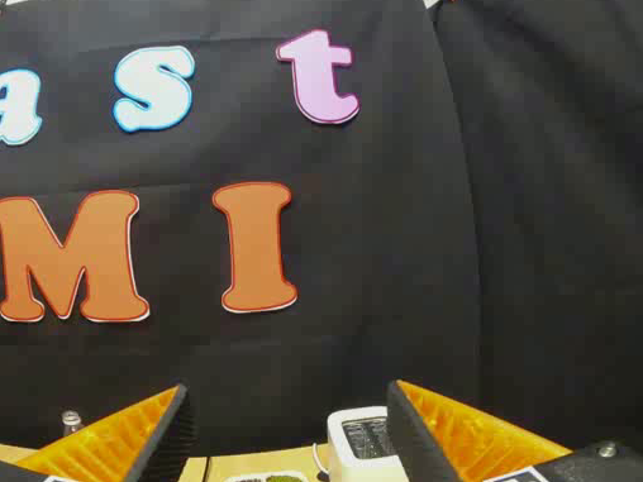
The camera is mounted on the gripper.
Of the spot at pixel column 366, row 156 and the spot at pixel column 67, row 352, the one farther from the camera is the spot at pixel column 366, row 156.
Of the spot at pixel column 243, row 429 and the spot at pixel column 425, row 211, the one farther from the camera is the spot at pixel column 425, row 211.
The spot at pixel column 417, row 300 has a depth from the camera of ninety-four centimetres.
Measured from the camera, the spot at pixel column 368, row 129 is ninety-three centimetres away.
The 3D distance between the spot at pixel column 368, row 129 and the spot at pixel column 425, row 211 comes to twenty-six centimetres.
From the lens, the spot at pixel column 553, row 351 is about seventy-nine centimetres away.
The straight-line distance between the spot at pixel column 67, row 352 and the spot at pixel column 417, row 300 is eighty-one centimetres.
